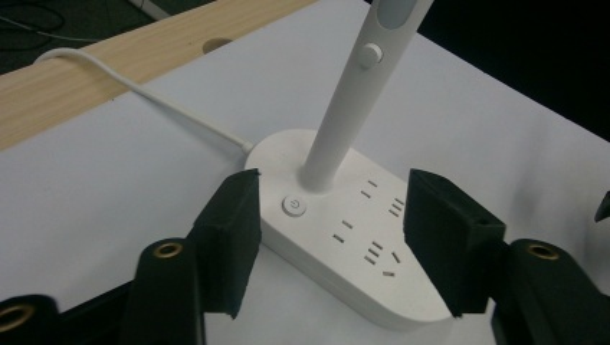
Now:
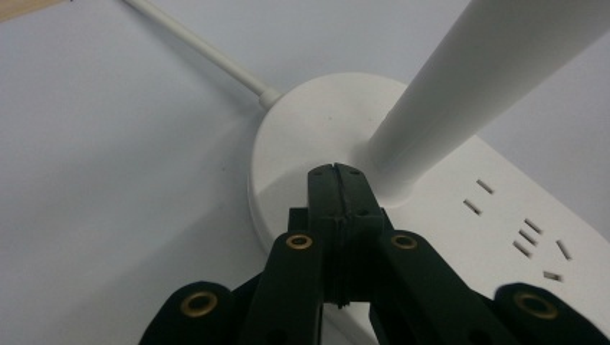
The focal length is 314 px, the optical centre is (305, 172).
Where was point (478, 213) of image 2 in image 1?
[369, 197]
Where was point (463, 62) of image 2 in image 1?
[330, 124]
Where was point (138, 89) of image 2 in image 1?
[164, 150]
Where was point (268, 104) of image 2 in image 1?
[247, 151]
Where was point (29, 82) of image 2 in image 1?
[96, 152]
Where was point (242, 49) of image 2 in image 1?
[224, 120]
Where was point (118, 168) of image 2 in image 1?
[160, 197]
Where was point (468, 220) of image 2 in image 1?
[363, 201]
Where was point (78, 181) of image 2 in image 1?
[137, 206]
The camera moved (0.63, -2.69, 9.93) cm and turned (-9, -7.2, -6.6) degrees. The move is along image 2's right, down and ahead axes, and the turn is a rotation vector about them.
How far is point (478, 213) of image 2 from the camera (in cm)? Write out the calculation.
Match in image 1: (369, 197)
Lens distortion: small
Corrected for the turn = (369, 197) rotated by (9, 7.2, 6.6) degrees = (411, 157)
Parallax in x = 411 − 478 = -67 px
Pixels from centre = 411 − 305 = 106 px
Depth = (focal length × move right − pixels from centre × move ahead) / parallax = (314 × 0.63 − 106 × 9.93) / (-67) = (197.82 − 1052.58) / (-67) = -854.76 / (-67) = 12.8 cm
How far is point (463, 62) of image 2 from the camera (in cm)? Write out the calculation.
Match in image 1: (330, 124)
Lens distortion: small
Corrected for the turn = (330, 124) rotated by (9, 7.2, 6.6) degrees = (381, 76)
Parallax in x = 381 − 463 = -82 px
Pixels from centre = 381 − 305 = 76 px
Depth = (focal length × move right − pixels from centre × move ahead) / parallax = (314 × 0.63 − 76 × 9.93) / (-82) = (197.82 − 754.68) / (-82) = -556.86 / (-82) = 6.8 cm
